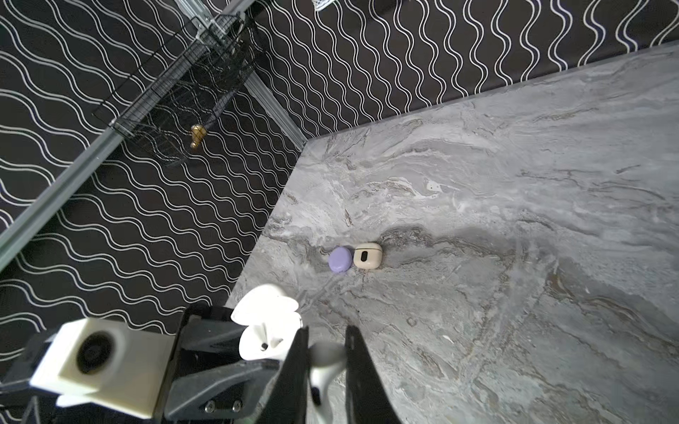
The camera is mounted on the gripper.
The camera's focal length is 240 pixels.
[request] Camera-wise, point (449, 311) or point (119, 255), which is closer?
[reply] Point (449, 311).
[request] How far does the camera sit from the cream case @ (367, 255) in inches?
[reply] 16.8 inches.
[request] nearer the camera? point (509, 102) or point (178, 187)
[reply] Point (509, 102).
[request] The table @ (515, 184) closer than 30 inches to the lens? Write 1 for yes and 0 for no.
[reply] 1
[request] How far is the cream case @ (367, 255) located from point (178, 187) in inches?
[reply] 19.4 inches.
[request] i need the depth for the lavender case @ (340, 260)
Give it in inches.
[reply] 18.2 inches.
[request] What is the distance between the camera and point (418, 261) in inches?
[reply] 15.4 inches.
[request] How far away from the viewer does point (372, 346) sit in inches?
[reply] 14.3 inches.
